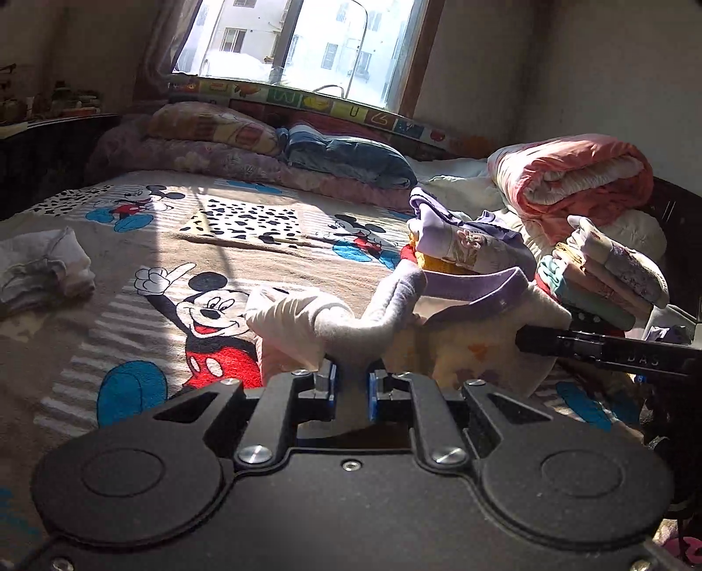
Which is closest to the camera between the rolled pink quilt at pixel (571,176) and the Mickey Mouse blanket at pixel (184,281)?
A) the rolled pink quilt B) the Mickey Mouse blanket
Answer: B) the Mickey Mouse blanket
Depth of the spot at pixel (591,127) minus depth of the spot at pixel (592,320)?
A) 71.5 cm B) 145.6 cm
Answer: A) 71.5 cm
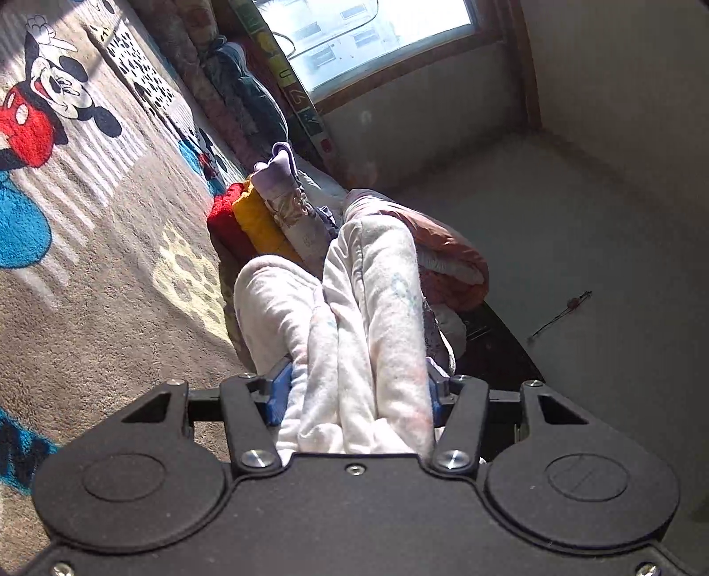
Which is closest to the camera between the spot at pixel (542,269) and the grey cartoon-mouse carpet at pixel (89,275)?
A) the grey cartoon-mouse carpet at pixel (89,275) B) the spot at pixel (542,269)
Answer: A) the grey cartoon-mouse carpet at pixel (89,275)
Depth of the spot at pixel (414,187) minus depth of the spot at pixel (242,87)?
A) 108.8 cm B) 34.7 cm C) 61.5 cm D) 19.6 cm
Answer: A) 108.8 cm
